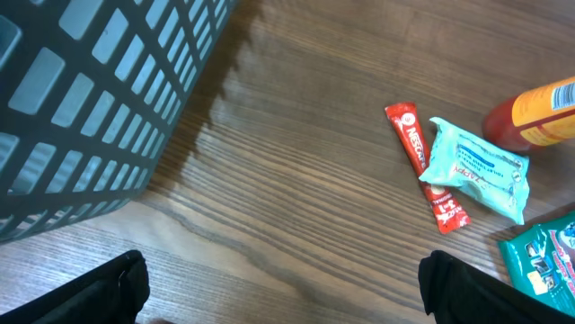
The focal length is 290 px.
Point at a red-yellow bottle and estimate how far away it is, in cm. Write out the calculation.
Position in the image: (530, 122)
Edges: (524, 93), (541, 147)
Size in pixels = √((541 - 524)² + (147 - 93)²) = 57 px
True size ≈ 5.8 cm
Depth = focal length × true size / size in pixels = 290 × 5.8 / 57 = 29.5 cm
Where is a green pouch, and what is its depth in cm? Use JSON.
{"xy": [537, 253], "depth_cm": 31.2}
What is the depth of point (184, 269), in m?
0.304
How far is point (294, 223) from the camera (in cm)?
31.7
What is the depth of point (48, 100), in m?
0.132
